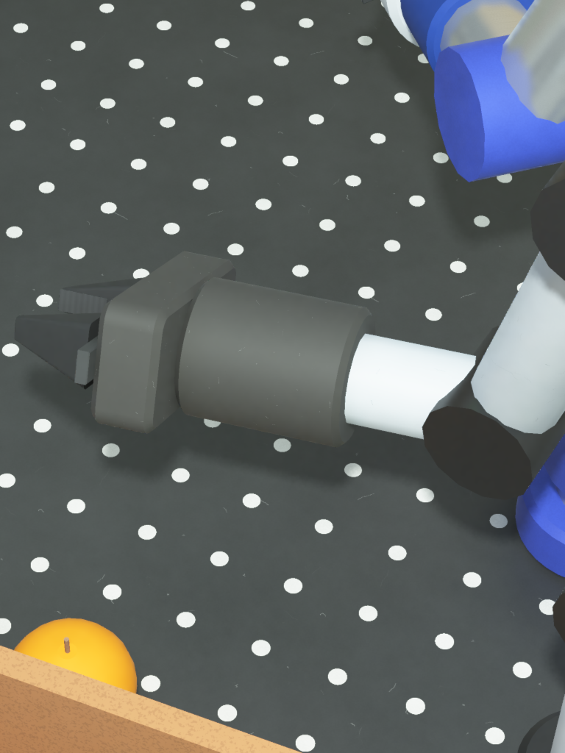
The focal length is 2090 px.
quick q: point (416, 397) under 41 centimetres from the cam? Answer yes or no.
No.
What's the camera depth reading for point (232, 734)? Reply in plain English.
The camera depth at point (232, 734) is 90.0 centimetres.
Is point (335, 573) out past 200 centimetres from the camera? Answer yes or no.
No.
